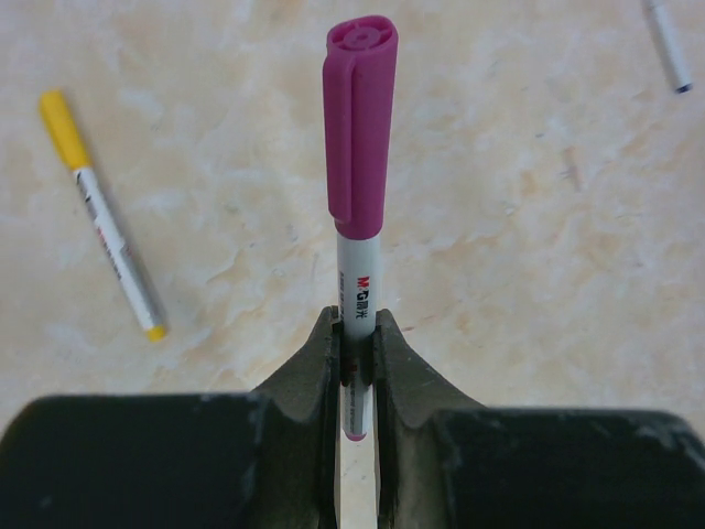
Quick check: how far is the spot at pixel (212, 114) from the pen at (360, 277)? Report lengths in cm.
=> 19.7 centimetres
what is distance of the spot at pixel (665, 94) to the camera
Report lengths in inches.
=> 13.8 inches
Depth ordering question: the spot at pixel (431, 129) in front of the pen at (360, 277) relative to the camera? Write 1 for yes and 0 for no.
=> 0
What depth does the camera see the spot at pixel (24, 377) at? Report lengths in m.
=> 0.224 metres
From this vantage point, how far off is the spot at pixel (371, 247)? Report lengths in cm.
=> 9.5 centimetres
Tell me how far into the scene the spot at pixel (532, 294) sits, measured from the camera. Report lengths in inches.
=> 12.3 inches
